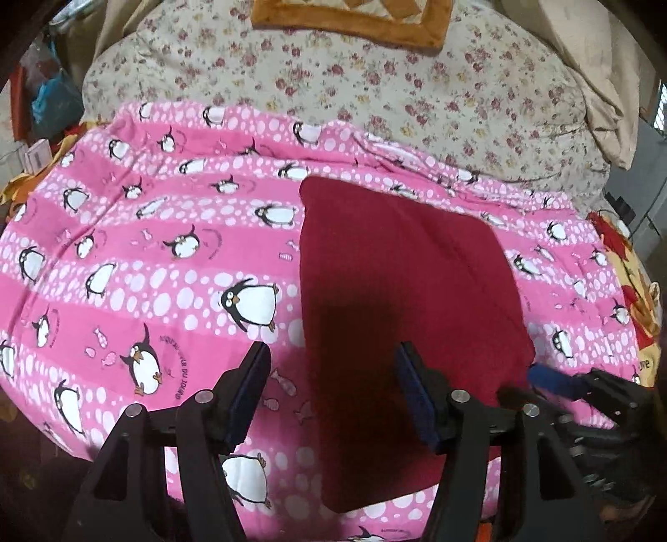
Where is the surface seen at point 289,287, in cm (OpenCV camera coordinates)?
(-4.1, 0.7, 23.5)

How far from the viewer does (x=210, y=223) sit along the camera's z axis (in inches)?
11.12

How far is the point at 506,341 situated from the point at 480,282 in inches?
2.11

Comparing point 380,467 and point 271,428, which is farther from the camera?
point 271,428

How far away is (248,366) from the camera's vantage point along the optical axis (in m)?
0.092

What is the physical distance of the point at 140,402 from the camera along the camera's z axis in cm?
14.8

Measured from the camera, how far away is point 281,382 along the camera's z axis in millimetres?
183

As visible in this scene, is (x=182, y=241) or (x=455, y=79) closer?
(x=182, y=241)

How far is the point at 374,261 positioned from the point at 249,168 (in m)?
0.334

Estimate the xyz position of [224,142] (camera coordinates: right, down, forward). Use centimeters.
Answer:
(-20.5, -25.7, 40.1)

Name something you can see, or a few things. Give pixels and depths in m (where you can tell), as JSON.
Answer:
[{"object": "flowery cover", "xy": [417, 104], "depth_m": 0.409}, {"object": "red cloth", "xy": [396, 271], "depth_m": 0.181}, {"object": "orange cushion", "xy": [354, 16]}, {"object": "penguin blanket", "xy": [166, 271], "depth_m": 0.223}]

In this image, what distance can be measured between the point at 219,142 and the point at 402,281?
1.410 feet

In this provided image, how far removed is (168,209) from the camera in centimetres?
28.6

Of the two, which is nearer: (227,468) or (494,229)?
(227,468)

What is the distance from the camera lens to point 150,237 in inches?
10.02

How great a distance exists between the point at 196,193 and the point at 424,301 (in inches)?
13.25

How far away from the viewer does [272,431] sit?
0.161 m

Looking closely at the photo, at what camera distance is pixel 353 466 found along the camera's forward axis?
0.385 ft
